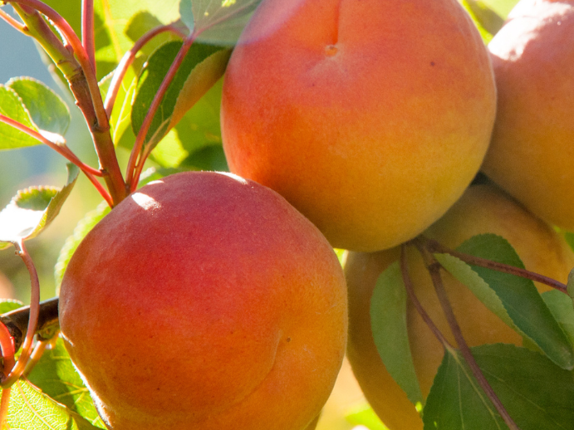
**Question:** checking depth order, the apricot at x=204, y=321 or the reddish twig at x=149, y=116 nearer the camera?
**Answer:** The apricot

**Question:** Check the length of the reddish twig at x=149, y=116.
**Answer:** 3.1 centimetres

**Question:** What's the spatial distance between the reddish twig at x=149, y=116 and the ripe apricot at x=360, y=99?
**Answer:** 4.1 centimetres

